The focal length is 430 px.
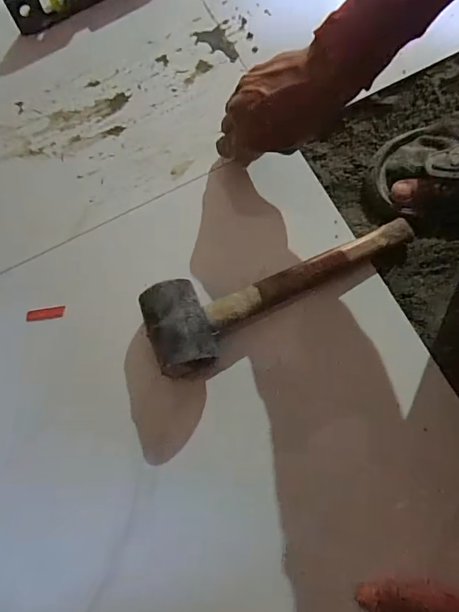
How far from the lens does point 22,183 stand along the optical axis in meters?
0.456

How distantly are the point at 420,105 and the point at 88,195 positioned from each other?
38.7 centimetres

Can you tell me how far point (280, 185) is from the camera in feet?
1.500

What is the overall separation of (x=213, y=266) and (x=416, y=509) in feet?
0.967

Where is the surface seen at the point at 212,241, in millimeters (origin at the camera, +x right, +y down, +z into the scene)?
(-18, -66, 449)

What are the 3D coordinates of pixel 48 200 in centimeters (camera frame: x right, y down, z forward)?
(-18.8, -11.0, 45.1)

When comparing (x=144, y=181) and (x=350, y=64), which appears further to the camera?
(x=144, y=181)

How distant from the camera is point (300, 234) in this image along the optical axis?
1.460 ft

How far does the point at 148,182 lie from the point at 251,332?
192 millimetres

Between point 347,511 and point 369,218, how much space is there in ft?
0.950

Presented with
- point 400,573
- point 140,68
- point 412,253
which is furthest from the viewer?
point 140,68

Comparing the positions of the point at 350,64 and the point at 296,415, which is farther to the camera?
the point at 296,415

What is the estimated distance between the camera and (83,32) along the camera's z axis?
502 millimetres

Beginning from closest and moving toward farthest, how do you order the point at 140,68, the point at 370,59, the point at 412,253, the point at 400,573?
the point at 370,59, the point at 400,573, the point at 412,253, the point at 140,68

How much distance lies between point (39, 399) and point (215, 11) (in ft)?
1.694

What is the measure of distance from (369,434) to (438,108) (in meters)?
0.375

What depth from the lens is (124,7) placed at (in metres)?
0.506

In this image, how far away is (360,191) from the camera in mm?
467

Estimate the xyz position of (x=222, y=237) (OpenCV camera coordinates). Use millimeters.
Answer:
(-7, -72, 453)

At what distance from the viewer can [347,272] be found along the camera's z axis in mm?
428

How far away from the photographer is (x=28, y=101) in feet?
1.579

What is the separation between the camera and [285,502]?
1.275ft

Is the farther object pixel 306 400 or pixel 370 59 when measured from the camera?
pixel 306 400
